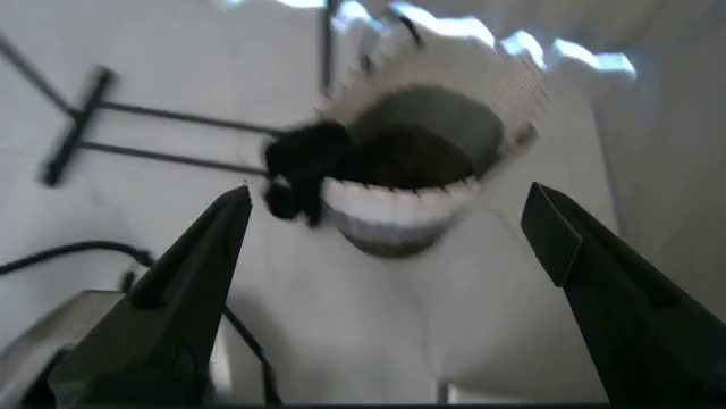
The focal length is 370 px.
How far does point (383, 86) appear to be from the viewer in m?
0.789

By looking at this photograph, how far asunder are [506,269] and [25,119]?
143.1 cm

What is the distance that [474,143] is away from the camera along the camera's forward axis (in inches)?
37.55

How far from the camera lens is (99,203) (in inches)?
37.82

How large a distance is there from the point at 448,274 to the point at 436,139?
0.376 m

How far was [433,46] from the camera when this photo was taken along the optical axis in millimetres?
749

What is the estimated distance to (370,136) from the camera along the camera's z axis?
0.955 m

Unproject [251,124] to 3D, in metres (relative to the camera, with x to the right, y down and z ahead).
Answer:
(-0.334, -0.247, 1.113)

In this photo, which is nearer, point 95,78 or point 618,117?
point 95,78

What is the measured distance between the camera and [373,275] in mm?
986

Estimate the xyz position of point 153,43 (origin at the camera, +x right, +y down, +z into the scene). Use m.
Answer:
(-0.674, -0.526, 1.173)

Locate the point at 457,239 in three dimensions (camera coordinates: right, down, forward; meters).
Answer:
(0.281, 0.098, 1.059)

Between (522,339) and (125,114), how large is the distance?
1.297 meters

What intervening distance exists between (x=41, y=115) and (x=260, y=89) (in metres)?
0.617

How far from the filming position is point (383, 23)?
133.1 centimetres

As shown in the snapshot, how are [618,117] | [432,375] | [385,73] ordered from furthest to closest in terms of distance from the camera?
[618,117]
[432,375]
[385,73]

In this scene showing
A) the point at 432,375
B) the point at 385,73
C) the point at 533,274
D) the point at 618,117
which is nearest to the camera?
the point at 385,73

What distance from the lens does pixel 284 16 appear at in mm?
1285

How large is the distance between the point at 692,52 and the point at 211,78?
4.744 feet

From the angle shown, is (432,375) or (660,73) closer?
(432,375)

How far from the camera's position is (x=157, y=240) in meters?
0.950

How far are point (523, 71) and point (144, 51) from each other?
3.707ft
